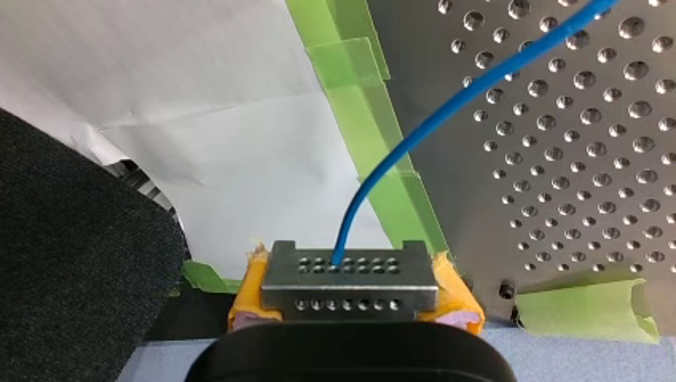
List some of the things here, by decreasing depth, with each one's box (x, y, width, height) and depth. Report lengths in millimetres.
- green masking tape: [182, 259, 59, 34], 550 mm
- dark gray fabric object: [0, 110, 183, 272], 448 mm
- white paper sheet: [104, 94, 287, 185], 365 mm
- green masking tape: [517, 280, 141, 64], 300 mm
- perforated metal plate: [370, 0, 306, 333], 255 mm
- green masking tape: [287, 0, 161, 251], 252 mm

